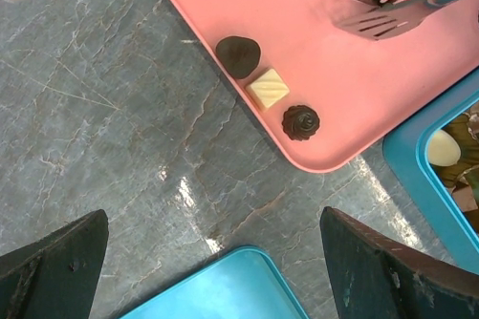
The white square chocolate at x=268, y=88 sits 11 inches from the camera.
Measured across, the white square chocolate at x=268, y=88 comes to 1 inch.
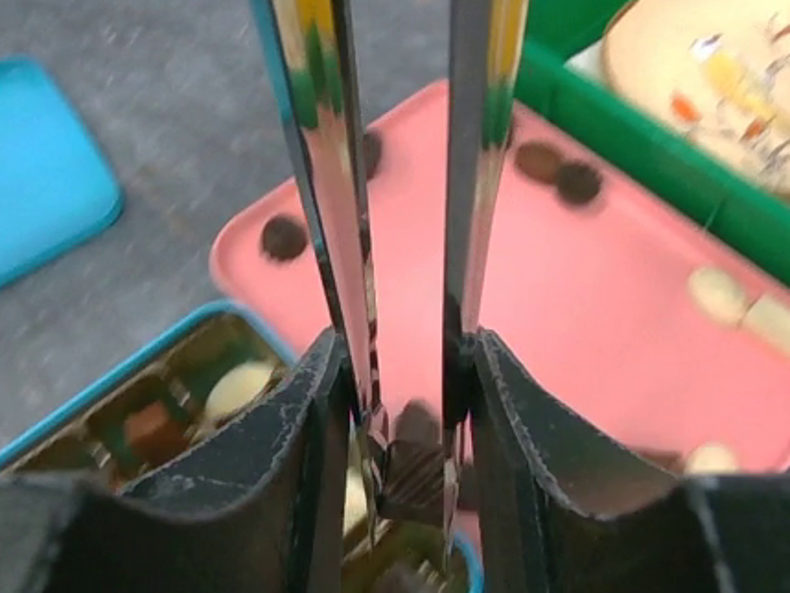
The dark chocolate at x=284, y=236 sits 16 inches from the camera.
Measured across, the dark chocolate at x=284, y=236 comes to 1 inch.
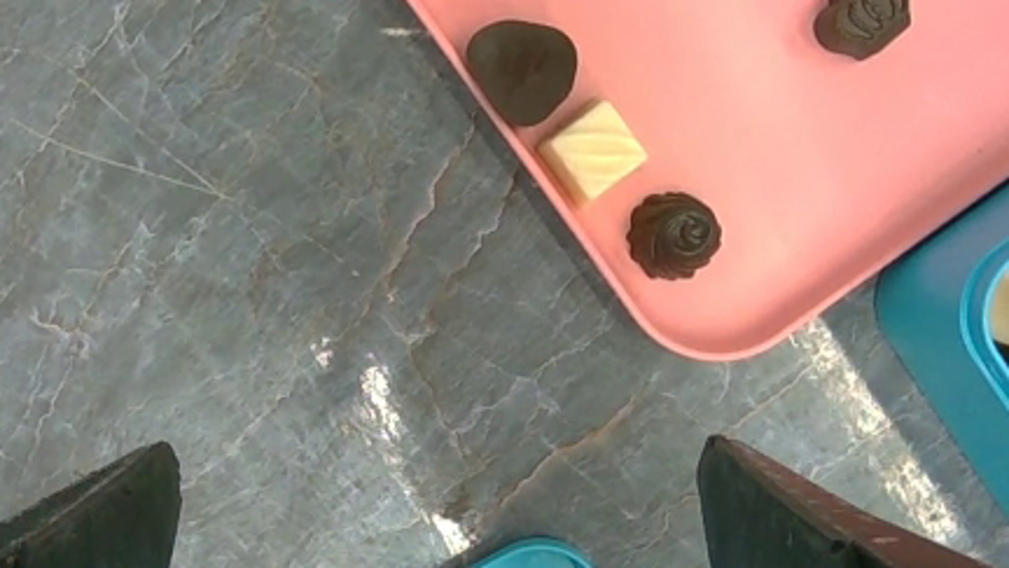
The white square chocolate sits 11 inches from the camera.
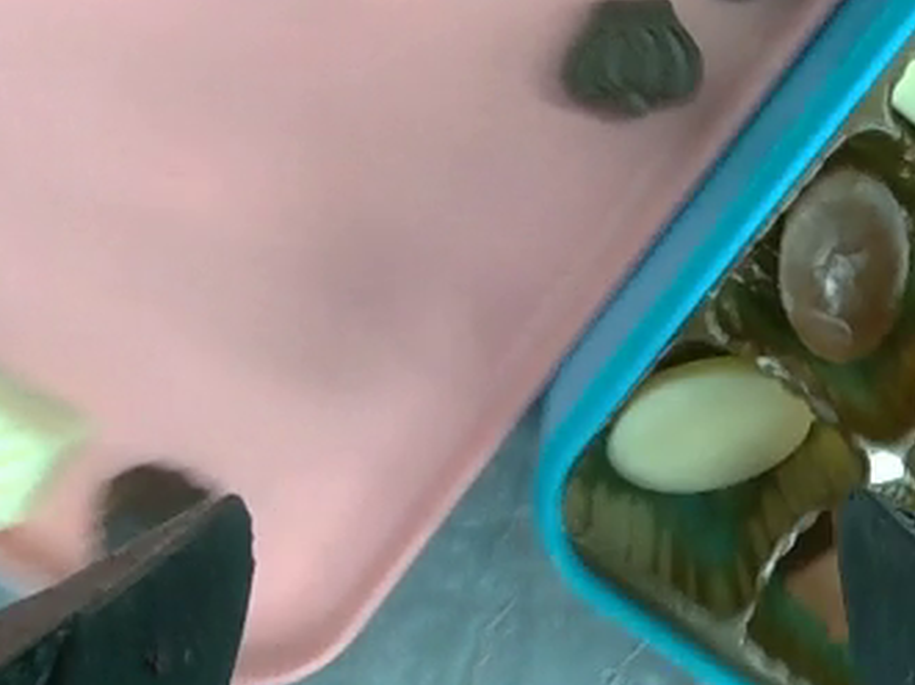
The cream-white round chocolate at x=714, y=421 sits 8 inches from the camera.
